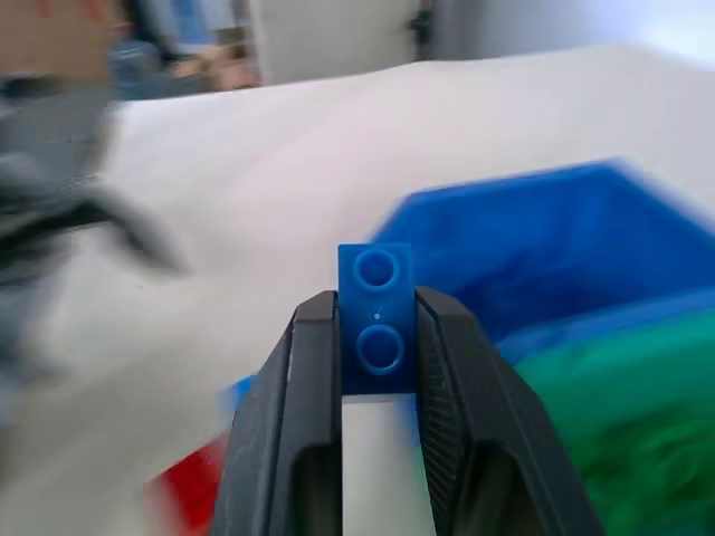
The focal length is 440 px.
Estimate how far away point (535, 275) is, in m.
0.276
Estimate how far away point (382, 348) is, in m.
0.087
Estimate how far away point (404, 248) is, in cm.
9.5
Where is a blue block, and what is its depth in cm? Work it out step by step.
Position in the image: (375, 289)
Endpoints: (375, 246), (379, 393)
Size in pixels = sqrt((379 - 375)**2 + (393 - 246)**2) = 147 px
True size ~ 3.0 cm
Distance = focal length * true size / size in pixels = 440 * 3.0 / 147 = 9.0 cm
